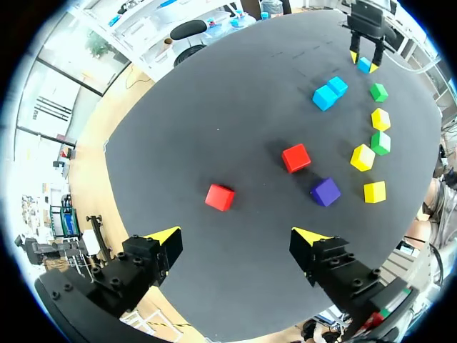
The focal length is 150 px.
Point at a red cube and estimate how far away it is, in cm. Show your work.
Position in the image: (219, 197)
Endpoints: (215, 209), (224, 187)
Span in the image = sqrt((224 - 215)**2 + (209 - 187)**2) = 24 px
Real span ~ 3.3 cm
Depth = focal length * real span / span in the image = 150 * 3.3 / 24 = 20.6 cm
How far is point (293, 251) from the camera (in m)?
0.094
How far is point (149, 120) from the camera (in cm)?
30.4
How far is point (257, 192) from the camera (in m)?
0.227
